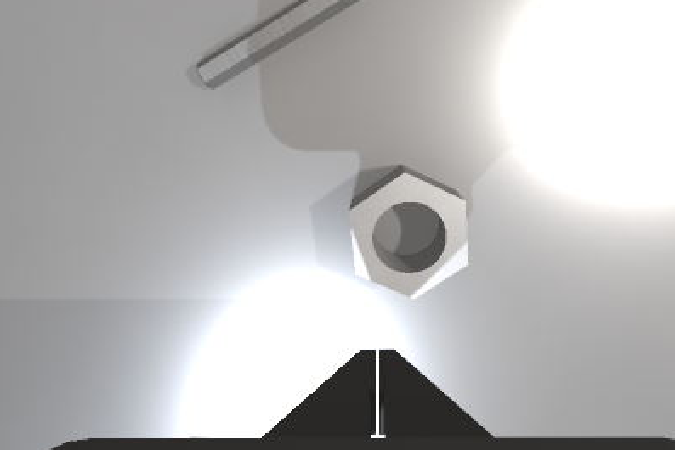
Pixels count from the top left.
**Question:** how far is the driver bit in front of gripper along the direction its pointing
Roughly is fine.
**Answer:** 0.03m

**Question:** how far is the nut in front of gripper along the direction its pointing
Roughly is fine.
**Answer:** 0.03m

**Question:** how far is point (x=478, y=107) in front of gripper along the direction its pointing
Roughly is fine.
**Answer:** 0.04m

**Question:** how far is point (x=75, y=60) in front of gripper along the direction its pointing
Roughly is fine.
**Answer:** 0.04m

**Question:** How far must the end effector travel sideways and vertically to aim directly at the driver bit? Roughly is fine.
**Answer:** Left 0.03m and up 0.10m

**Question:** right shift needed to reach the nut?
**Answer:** Yes

